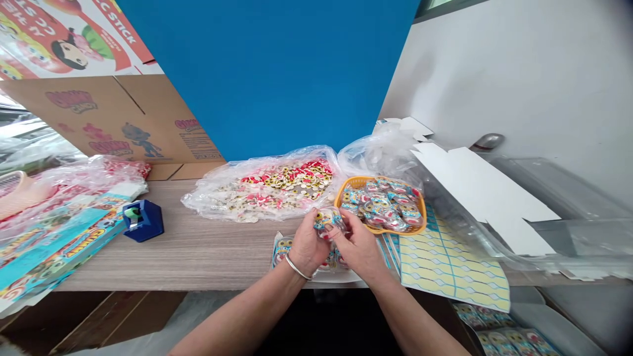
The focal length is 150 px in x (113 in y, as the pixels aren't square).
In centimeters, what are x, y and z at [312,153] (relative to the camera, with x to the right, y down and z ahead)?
(0.3, -12.0, 58.9)

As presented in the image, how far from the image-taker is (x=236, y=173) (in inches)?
24.16

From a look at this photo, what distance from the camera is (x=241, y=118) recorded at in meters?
0.507

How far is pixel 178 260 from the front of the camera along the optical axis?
409 mm

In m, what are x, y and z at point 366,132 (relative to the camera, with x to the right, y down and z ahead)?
(0.200, -0.215, 0.558)

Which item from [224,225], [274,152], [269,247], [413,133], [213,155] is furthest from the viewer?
[413,133]

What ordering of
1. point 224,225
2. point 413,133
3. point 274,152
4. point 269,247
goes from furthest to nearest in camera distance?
point 413,133, point 274,152, point 224,225, point 269,247

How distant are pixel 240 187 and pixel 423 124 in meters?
1.210

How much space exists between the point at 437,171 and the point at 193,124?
0.932m

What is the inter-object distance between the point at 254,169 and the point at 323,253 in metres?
0.468

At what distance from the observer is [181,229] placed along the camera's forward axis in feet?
1.589

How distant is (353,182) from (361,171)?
0.062 metres

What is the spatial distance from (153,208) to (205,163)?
330mm

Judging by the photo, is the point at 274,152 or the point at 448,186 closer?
the point at 448,186

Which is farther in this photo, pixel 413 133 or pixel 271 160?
pixel 413 133

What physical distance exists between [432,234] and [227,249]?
23.61 inches

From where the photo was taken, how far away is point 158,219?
0.497 metres

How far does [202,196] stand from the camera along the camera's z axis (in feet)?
1.728

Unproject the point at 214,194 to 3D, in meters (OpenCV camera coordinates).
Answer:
(-0.345, 0.078, 0.548)

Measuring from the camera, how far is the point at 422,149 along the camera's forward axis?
59.3 centimetres

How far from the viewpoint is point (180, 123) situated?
617 mm

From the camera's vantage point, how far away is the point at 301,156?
0.602 m

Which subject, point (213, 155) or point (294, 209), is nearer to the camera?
point (294, 209)
